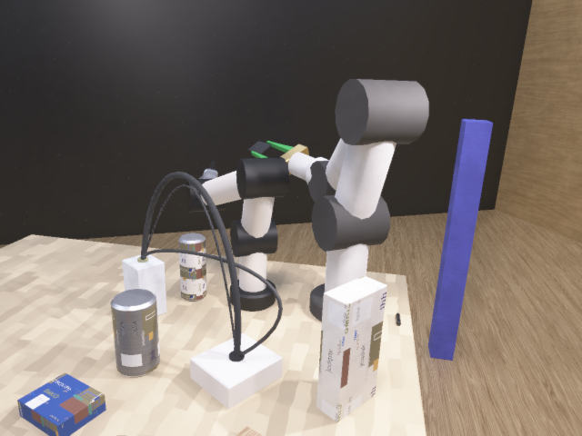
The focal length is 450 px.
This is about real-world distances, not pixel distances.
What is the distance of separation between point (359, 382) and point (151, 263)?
43.6 centimetres

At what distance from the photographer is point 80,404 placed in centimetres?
59.6

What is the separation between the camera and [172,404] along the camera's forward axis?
641 millimetres

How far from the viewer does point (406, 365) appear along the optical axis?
29.50 inches

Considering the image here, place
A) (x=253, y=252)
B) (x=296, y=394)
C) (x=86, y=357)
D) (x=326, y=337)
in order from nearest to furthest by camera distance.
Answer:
(x=326, y=337) < (x=296, y=394) < (x=86, y=357) < (x=253, y=252)

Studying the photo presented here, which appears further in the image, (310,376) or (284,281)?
(284,281)

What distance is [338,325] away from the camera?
0.582 metres

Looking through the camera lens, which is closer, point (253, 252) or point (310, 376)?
point (310, 376)

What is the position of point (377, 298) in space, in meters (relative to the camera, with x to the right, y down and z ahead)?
(0.118, 0.109, 0.612)

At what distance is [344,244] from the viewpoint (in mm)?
816

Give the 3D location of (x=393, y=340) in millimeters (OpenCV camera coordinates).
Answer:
(186, 223, 821)

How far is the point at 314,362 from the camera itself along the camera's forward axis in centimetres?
74.7

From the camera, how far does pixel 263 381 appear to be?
2.218 feet

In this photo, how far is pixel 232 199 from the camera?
0.892 meters

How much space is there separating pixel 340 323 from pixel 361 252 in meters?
0.281

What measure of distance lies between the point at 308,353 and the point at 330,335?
0.627ft

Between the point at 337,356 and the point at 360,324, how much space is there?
5.1 centimetres
